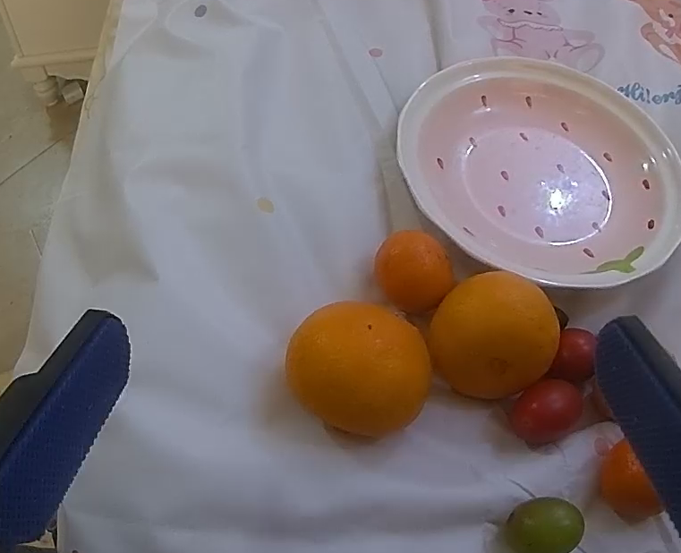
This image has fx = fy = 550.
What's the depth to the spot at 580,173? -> 35.3 cm
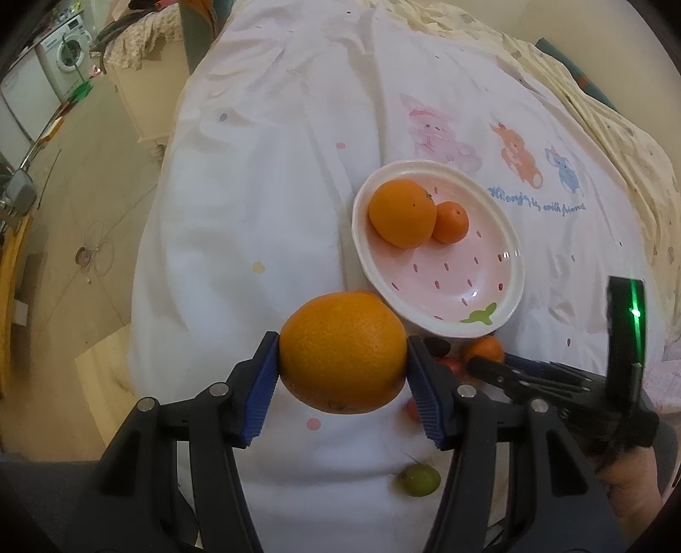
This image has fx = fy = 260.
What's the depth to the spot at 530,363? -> 18.7 cm
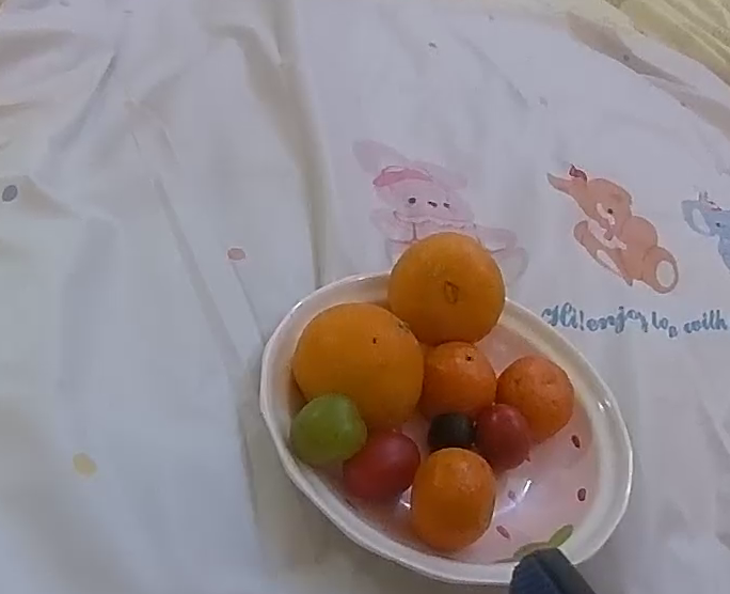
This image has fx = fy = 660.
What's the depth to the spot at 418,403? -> 33.4 cm
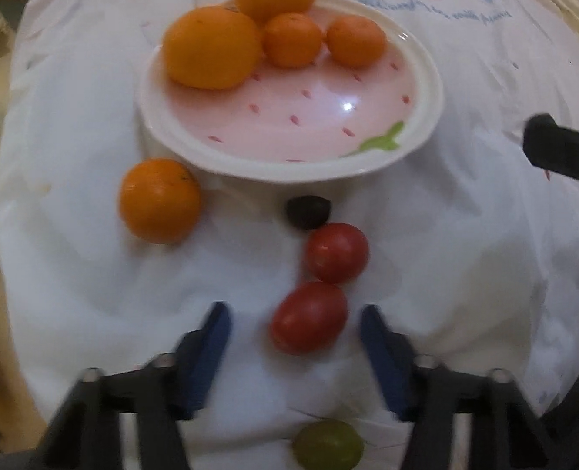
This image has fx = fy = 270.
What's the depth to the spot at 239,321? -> 12.4 cm
